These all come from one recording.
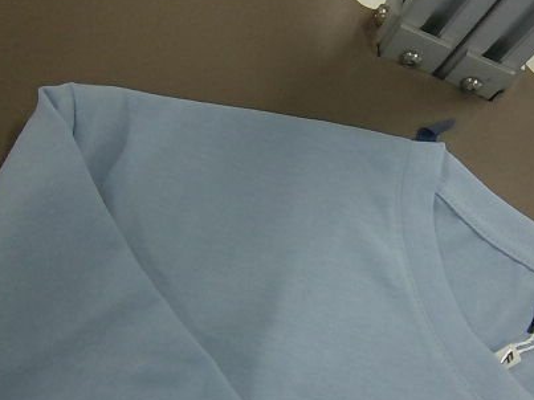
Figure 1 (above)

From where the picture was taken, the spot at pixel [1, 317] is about 19.1 centimetres away.
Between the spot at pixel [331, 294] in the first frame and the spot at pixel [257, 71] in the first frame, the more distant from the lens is the spot at pixel [257, 71] in the first frame.
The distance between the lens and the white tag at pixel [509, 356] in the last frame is 24.8 centimetres.
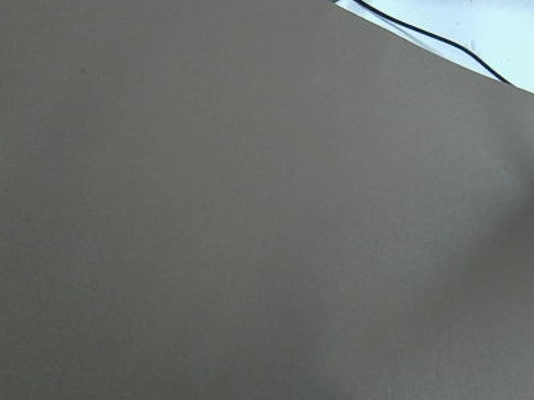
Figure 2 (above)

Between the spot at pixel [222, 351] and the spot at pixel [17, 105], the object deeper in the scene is the spot at pixel [17, 105].
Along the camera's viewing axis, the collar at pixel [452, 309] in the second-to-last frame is 25.0 centimetres out.
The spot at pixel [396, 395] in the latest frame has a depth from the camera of 22.1 centimetres.
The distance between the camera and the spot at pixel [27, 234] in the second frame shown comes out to 22.1 centimetres.
